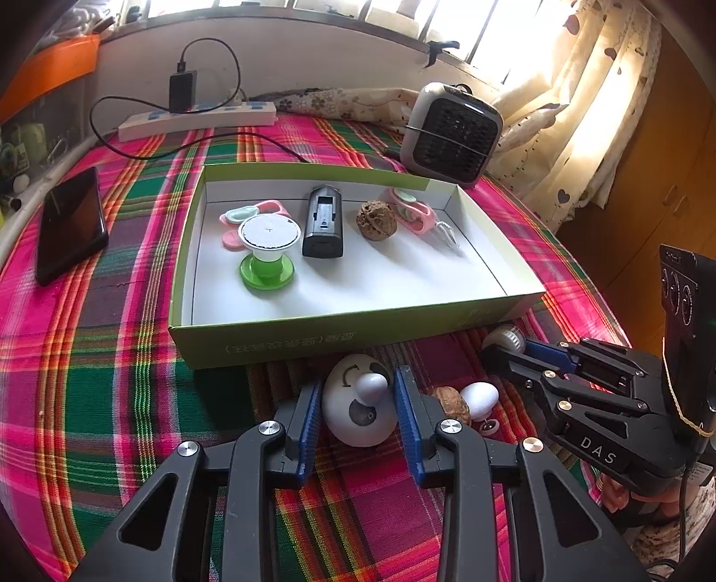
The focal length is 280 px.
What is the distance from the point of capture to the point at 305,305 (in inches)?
6.06

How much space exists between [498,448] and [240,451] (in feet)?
0.251

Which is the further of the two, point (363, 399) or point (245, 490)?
point (363, 399)

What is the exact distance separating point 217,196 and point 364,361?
17.1 centimetres

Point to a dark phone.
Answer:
[71,223]

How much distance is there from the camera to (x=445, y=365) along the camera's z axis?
157 mm

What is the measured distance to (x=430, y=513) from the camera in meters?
0.100

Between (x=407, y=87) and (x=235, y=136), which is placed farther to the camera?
(x=407, y=87)

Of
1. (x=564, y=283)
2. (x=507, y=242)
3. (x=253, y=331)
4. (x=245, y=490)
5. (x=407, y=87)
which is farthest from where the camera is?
(x=407, y=87)

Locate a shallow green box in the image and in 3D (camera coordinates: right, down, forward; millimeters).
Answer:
(286, 345), at (-31, 18, 118)

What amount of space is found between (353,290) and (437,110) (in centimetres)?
25.8

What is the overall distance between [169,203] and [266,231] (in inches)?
4.97

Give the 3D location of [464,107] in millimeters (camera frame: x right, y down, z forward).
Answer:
(128, -236, 250)

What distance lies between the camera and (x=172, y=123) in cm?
26.5

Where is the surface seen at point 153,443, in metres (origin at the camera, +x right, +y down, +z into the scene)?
(-0.092, 0.062, 0.087)

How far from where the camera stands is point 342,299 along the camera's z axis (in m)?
0.165

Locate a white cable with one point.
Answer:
(449, 235)

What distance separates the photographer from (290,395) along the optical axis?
12.3 centimetres

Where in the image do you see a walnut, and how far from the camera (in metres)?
(376, 219), 0.193 metres

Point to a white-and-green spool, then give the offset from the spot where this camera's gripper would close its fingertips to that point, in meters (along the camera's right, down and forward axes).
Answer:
(267,250), offset (-0.044, -0.061, -0.001)

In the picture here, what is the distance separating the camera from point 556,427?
94mm

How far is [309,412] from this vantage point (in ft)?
0.291

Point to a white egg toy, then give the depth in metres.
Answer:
[358,409], 0.106 metres
